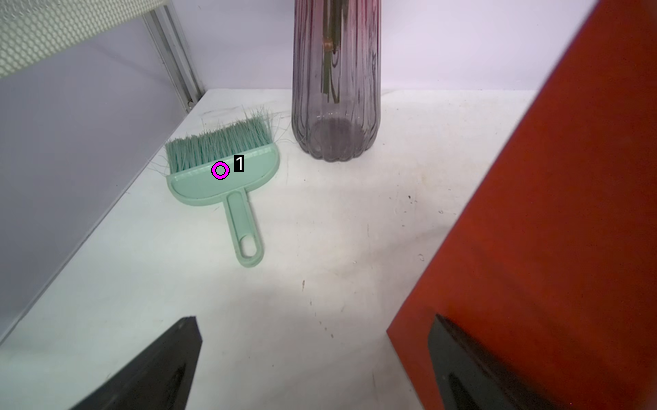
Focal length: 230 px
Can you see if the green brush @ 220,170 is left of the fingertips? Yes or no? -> Yes.
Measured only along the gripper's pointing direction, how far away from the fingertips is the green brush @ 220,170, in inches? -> Roughly 7.2 in.
